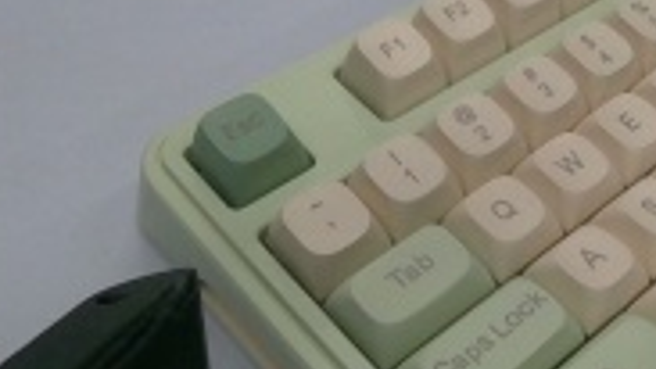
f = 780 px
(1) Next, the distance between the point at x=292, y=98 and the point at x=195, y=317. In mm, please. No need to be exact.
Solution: Roughly 93 mm in a straight line.
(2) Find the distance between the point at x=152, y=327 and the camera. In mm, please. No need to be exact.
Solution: Around 84 mm.
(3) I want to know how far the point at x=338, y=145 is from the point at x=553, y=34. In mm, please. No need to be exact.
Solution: Looks like 61 mm.
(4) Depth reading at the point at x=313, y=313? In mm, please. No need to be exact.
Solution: Maybe 143 mm.
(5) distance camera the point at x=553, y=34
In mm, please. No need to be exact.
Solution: Its depth is about 186 mm.
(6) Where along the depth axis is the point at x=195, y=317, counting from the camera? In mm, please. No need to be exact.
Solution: Depth: 92 mm.
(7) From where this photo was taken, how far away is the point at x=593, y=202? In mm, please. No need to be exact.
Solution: About 151 mm.
